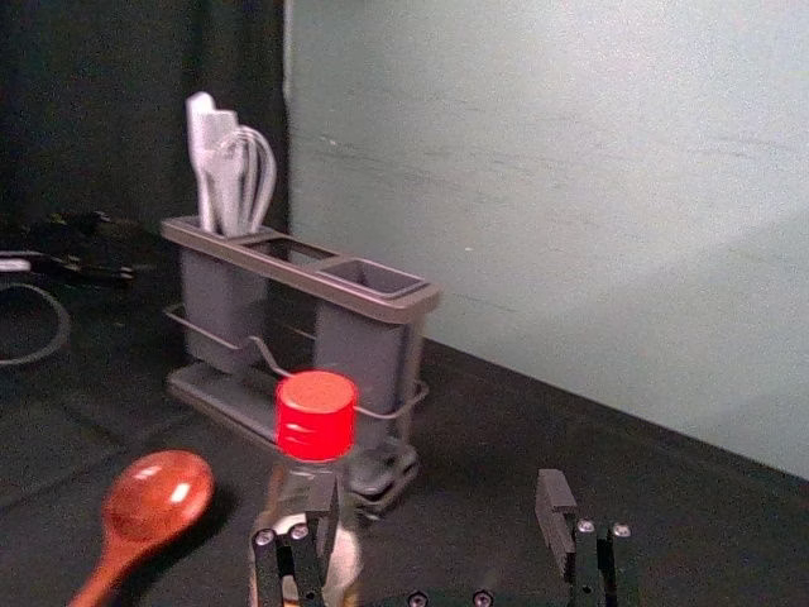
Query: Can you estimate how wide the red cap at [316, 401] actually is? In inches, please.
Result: It's about 1.1 inches across.
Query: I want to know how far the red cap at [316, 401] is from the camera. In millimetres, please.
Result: Around 176 millimetres.
